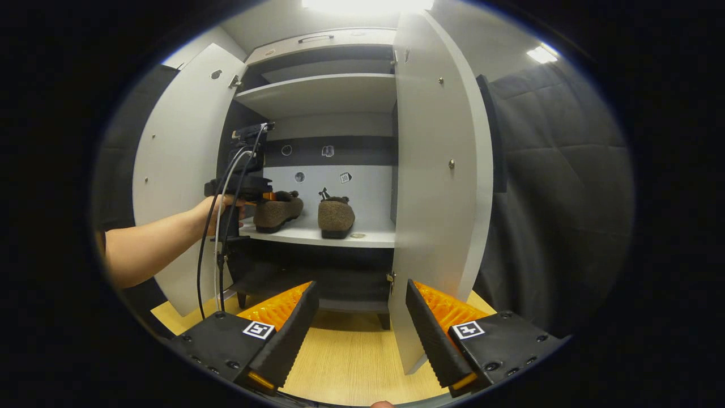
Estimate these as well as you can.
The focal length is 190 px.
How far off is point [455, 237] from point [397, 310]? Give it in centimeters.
24.9 centimeters
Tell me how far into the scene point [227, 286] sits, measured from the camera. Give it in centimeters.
35.6 centimeters
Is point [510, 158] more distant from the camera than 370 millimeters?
yes
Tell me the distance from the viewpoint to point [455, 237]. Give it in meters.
0.123 meters
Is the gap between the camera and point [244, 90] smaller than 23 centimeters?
no
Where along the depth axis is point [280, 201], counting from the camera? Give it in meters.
0.422 meters
